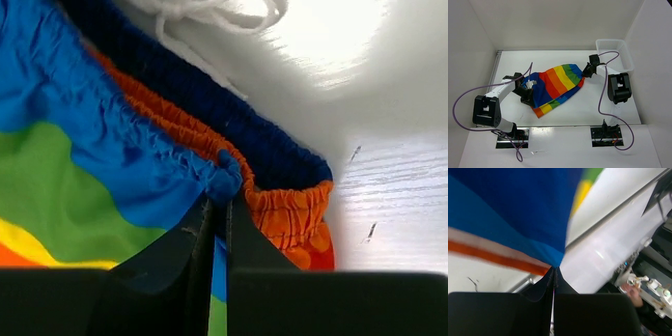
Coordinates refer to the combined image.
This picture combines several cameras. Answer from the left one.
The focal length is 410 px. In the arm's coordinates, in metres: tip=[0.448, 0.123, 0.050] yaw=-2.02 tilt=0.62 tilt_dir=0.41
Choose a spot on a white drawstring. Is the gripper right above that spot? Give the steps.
White drawstring: pixel (198, 4)
Spot straight below the gripper: (263, 158)
Gap right in the image ≈ -0.025 m
Gap up in the image ≈ 0.062 m
Image right, in the arm's axes = (cos(yaw), sin(yaw)) = (cos(-2.02), sin(-2.02)) = (-0.434, -0.901)
Image up, in the arm's axes = (-sin(yaw), cos(yaw)) = (0.901, -0.434)
Move = gap right * image right + gap up * image up = -0.025 * (-0.434, -0.901) + 0.062 * (0.901, -0.434) = (0.067, -0.004) m
New position = tip + move = (0.448, 0.123) + (0.067, -0.004) = (0.515, 0.119) m
Distance to move = sqrt(0.067^2 + (-0.004)^2) = 0.067 m
Lined up (within 0.02 m)? 0.067 >= 0.02, so no
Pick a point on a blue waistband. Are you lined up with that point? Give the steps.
Blue waistband: pixel (105, 118)
Spot straight below the gripper: (263, 158)
Gap right in the image ≈ -0.042 m
Gap up in the image ≈ 0.027 m
Image right, in the arm's axes = (cos(yaw), sin(yaw)) = (cos(-2.02), sin(-2.02)) = (-0.434, -0.901)
Image up, in the arm's axes = (-sin(yaw), cos(yaw)) = (0.901, -0.434)
Move = gap right * image right + gap up * image up = -0.042 * (-0.434, -0.901) + 0.027 * (0.901, -0.434) = (0.043, 0.026) m
New position = tip + move = (0.448, 0.123) + (0.043, 0.026) = (0.491, 0.149) m
Distance to move = sqrt(0.043^2 + 0.026^2) = 0.050 m
Lined up (within 0.02 m)? 0.050 >= 0.02, so no
